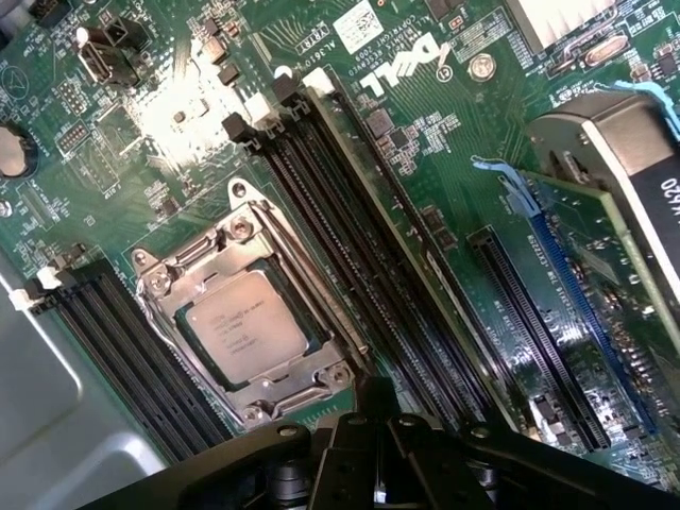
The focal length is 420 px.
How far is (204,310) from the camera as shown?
0.169m

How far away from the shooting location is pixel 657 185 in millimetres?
69

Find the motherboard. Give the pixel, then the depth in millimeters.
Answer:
(425,139), 141 millimeters

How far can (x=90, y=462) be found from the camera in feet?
0.609

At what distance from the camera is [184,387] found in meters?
0.188

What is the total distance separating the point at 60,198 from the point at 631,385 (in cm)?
22.8

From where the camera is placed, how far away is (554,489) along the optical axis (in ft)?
0.263

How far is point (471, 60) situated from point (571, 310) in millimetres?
92

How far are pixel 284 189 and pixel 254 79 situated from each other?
1.58 inches

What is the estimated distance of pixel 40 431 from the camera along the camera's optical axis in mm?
174

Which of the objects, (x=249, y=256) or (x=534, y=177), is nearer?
(x=534, y=177)

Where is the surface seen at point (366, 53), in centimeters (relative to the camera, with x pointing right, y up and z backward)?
(0.9, 6.8, -13.7)

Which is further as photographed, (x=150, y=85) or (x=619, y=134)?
(x=150, y=85)

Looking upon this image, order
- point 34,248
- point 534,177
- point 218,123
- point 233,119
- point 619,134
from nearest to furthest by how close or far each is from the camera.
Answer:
point 619,134
point 534,177
point 233,119
point 218,123
point 34,248

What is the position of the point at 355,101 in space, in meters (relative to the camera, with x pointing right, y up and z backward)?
(0.005, 0.054, -0.142)

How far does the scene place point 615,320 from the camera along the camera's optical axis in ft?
0.352

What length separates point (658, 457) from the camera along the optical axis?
0.156 metres

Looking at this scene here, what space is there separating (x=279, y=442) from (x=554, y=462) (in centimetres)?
5.8
